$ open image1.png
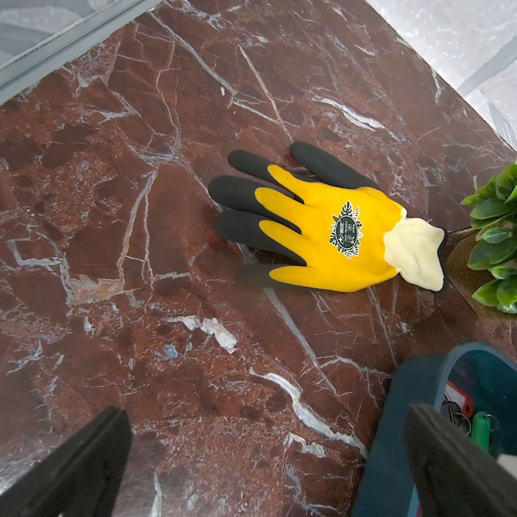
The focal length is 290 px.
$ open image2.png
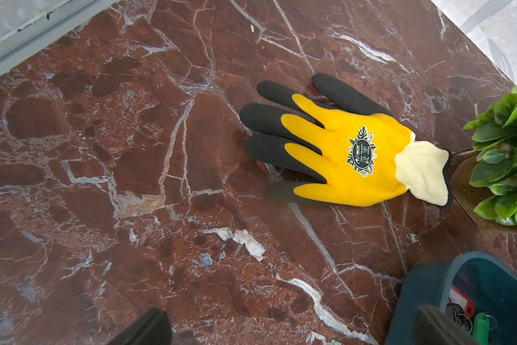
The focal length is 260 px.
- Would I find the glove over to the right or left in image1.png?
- Right.
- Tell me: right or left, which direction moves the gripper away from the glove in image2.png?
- Left.
